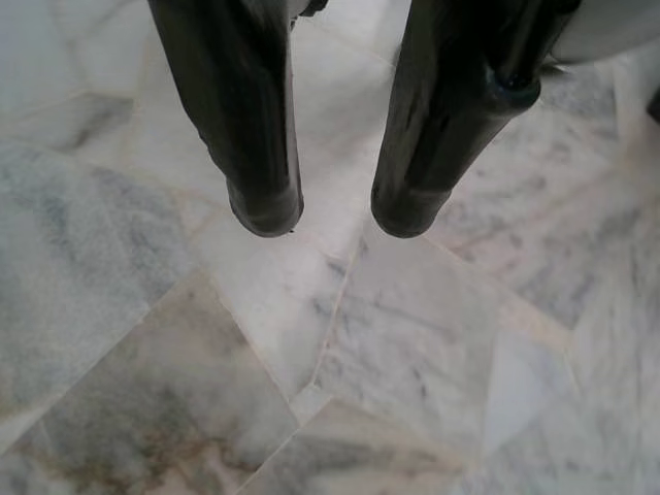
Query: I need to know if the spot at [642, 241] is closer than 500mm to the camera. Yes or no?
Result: no
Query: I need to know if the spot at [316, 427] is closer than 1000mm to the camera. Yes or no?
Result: yes
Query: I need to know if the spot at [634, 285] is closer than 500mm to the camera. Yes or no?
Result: no
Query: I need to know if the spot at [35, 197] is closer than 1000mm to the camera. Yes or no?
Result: yes
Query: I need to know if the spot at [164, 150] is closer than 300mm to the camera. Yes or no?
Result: no
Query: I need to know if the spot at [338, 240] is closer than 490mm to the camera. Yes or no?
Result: no
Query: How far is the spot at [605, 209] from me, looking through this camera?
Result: approx. 801mm
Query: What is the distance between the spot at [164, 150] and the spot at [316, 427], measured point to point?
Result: approx. 504mm
